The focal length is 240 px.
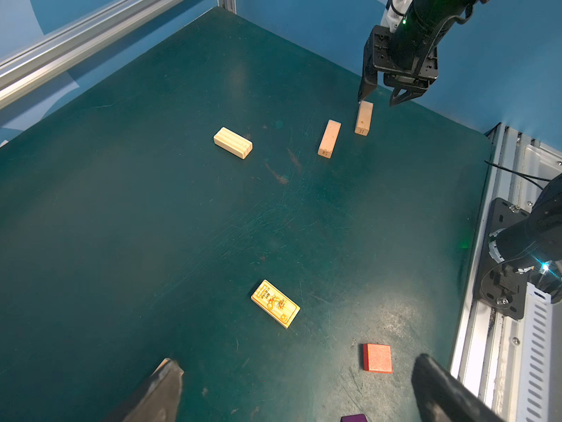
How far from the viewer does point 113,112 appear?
1.457 feet

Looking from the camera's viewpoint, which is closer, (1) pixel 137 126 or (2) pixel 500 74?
(1) pixel 137 126

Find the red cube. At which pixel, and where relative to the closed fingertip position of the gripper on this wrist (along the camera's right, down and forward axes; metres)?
(377, 357), offset (0.117, 0.113, 0.187)

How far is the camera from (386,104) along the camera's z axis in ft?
1.721

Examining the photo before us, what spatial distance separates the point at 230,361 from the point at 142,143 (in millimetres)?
350

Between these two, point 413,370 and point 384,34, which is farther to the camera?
point 384,34

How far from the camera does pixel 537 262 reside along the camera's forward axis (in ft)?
1.028

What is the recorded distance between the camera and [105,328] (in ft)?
0.934

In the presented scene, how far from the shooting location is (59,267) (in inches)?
12.37

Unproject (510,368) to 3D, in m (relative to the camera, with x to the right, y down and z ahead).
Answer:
(0.317, 0.201, 0.289)

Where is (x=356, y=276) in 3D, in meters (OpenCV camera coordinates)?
(0.112, 0.091, 0.337)

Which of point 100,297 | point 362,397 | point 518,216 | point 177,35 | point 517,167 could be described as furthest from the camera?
point 177,35

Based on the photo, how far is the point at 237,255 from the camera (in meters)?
0.339

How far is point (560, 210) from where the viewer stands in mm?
264

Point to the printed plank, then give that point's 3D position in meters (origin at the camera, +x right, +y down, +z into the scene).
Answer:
(275,303), at (-0.007, 0.113, 0.299)

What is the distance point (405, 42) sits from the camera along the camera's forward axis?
317mm

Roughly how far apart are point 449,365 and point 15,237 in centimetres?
59.7

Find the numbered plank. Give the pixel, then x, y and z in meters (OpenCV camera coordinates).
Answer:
[328,139], at (0.088, -0.119, 0.437)

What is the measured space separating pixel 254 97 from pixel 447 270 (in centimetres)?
45.7

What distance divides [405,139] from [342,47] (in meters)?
0.266

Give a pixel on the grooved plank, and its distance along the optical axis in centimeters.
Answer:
(233,142), 41.5 centimeters
